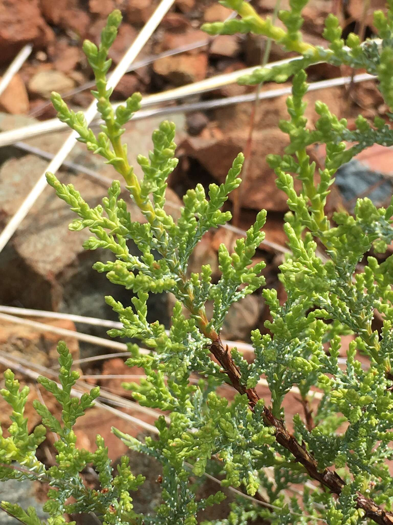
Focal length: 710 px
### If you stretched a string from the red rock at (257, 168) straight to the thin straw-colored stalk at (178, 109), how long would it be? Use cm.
About 3.5 centimetres

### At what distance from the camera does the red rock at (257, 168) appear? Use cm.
About 25.1 centimetres

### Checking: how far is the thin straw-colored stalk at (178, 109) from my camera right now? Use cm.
About 24.2 centimetres

